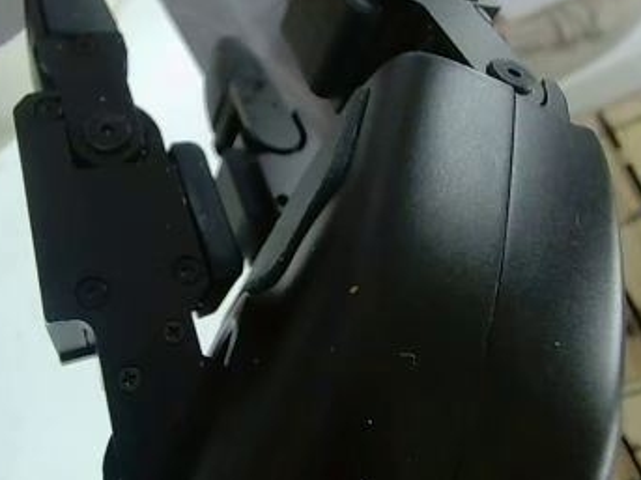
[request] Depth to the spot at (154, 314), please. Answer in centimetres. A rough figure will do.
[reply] Around 7 cm.
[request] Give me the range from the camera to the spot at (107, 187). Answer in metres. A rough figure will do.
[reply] It's 0.07 m away.
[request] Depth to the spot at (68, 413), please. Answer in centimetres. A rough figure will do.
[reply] It's roughly 27 cm from the lens.
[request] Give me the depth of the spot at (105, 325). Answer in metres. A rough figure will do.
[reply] About 0.07 m from the camera.
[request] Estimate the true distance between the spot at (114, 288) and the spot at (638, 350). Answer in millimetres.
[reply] About 3111 mm.
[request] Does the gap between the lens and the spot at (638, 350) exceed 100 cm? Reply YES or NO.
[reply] YES
